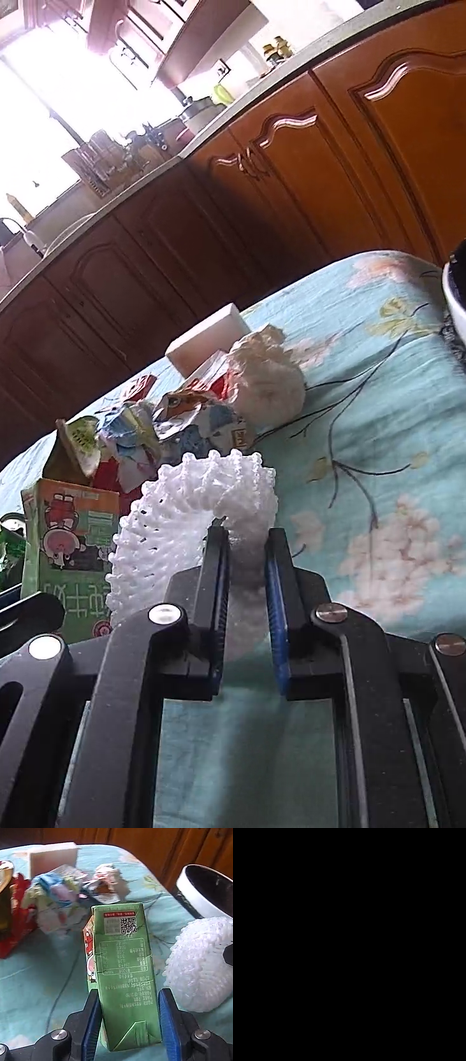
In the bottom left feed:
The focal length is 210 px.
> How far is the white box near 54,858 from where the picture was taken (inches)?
~11.0 in
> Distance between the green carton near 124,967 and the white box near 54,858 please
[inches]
~9.1 in
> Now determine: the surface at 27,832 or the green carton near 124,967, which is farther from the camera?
the surface at 27,832
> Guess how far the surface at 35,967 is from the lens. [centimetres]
~21.2 cm
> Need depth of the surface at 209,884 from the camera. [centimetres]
~42.5 cm
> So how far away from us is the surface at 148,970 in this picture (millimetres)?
~117 mm
